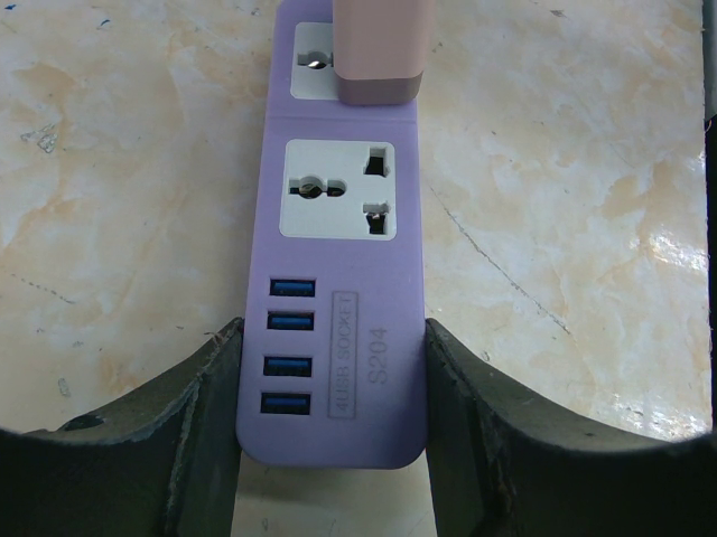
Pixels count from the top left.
Say which is nearer to the lens: point (704,143) or point (685,416).
A: point (704,143) B: point (685,416)
=> B: point (685,416)
Which would the camera see as farther away: point (528,307) or point (105,356)?
A: point (528,307) B: point (105,356)
=> A: point (528,307)
how far is it point (685,416) to point (704,143)
A: 97 mm B: 139 mm C: 199 mm
=> B: 139 mm
Please tell me the depth of point (119,175) as seen from the camera.
A: 89 mm B: 165 mm
=> B: 165 mm
Please estimate how far point (425,97) lies from point (119,175).
A: 74 mm B: 129 mm C: 42 mm D: 24 mm
=> B: 129 mm
